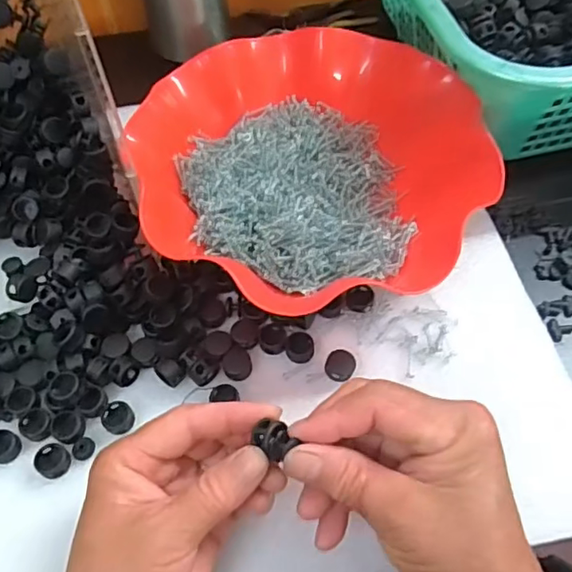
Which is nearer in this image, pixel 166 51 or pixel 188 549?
pixel 188 549

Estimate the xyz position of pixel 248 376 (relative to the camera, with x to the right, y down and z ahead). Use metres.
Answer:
(-0.022, 0.053, 0.339)

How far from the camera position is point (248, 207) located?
1.210ft

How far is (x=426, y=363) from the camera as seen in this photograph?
33.7cm

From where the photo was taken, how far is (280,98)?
16.97 inches

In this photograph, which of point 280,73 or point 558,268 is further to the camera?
point 280,73

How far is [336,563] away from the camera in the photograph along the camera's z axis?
0.291 m

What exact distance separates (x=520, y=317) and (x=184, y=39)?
37.4cm

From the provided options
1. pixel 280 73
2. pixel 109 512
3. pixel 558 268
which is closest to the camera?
pixel 109 512

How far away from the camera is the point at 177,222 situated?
0.358 metres

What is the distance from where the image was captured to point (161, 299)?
343 millimetres

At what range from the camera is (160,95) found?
391 millimetres

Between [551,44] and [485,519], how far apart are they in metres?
0.321

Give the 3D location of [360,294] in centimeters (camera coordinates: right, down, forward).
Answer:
(4.7, 0.5, 35.8)

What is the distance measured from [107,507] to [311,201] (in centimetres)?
21.9

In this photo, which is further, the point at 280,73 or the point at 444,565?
the point at 280,73

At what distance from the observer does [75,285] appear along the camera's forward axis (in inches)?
13.80

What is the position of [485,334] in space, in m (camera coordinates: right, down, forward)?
(0.121, 0.029, 0.347)

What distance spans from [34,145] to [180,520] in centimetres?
27.6

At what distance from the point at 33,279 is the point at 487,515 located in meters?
0.284

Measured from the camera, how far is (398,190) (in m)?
0.406

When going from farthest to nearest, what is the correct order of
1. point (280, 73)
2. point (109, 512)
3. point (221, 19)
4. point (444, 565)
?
point (221, 19), point (280, 73), point (109, 512), point (444, 565)

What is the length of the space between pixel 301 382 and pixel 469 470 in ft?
0.427
